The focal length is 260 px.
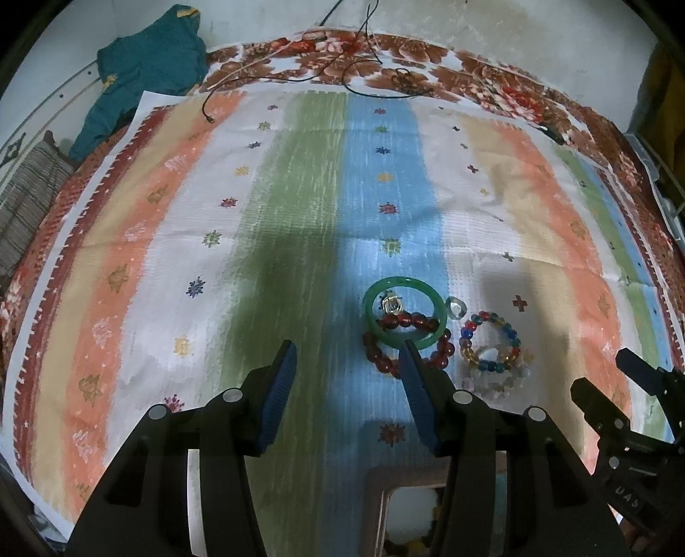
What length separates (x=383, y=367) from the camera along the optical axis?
20.9 cm

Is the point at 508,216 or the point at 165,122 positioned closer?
the point at 508,216

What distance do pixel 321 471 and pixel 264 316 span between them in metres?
0.14

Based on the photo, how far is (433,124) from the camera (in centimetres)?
39.1

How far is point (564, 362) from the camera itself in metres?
0.21

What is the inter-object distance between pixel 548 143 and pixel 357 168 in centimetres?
53.3

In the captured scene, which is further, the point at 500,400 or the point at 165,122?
the point at 165,122

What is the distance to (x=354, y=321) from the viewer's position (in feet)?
0.74

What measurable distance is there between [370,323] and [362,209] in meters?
0.13

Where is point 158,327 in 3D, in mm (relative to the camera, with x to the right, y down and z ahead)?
(-183, 43, 204)

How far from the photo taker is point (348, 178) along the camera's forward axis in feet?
1.01

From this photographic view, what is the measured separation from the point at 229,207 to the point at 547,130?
77.4 cm

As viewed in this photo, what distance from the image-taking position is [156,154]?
0.33 metres

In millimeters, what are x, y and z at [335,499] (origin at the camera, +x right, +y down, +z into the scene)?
(-9, 166, 152)

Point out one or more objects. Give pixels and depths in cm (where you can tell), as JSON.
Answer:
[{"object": "floral blanket", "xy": [492, 82], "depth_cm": 50.0}, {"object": "small clear ring", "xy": [456, 306]}, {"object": "multicoloured bead bracelet", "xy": [469, 332]}, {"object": "green bangle", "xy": [369, 305]}, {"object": "red bead bracelet", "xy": [379, 358]}, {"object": "partitioned box", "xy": [377, 484], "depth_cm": 16.1}]

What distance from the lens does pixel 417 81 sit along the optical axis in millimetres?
487

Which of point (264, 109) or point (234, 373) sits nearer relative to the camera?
point (234, 373)

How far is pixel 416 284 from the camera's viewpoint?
0.24 meters
